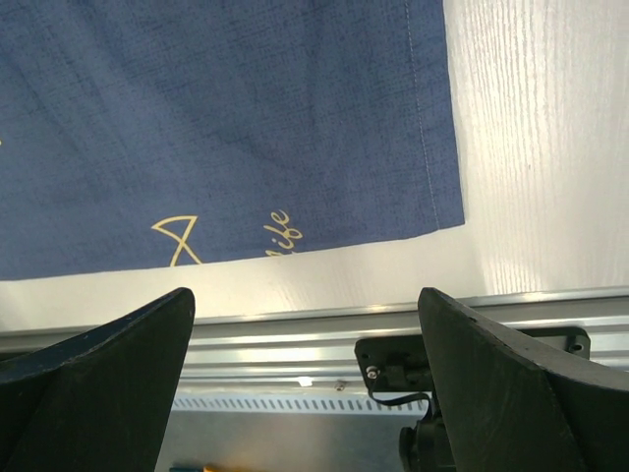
depth of the point at (221, 379) (cm): 46.1
depth of the point at (346, 313) (cm): 36.7
depth of the point at (203, 153) (cm): 30.1
